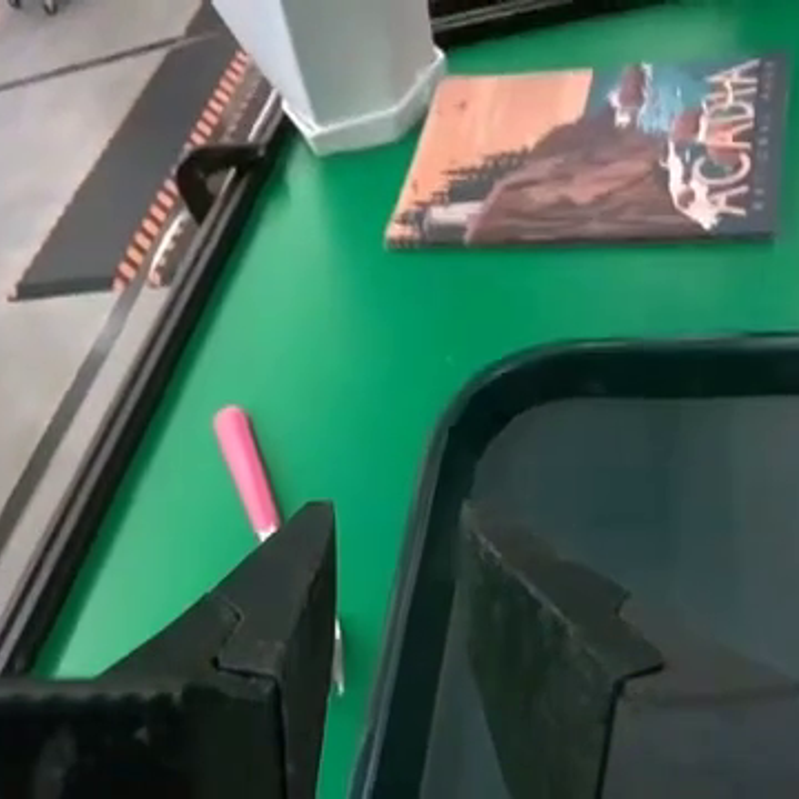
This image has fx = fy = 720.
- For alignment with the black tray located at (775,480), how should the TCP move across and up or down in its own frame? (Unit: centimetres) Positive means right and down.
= 16.7, 6.9
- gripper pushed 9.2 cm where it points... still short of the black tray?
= Yes
